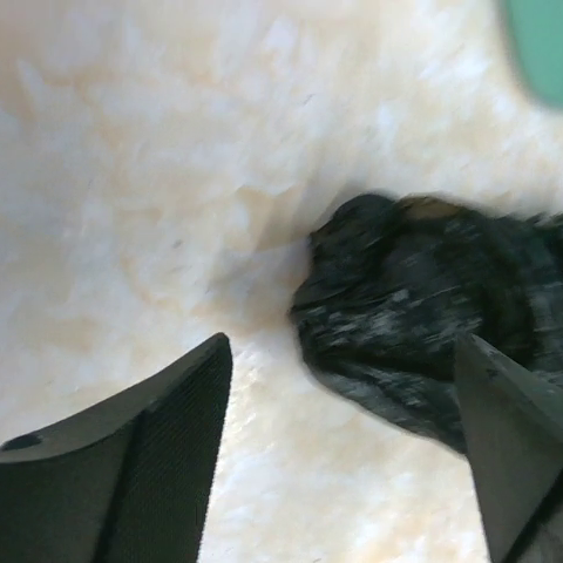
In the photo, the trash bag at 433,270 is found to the right of the gripper.
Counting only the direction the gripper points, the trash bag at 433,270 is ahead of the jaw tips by 5.4 centimeters.
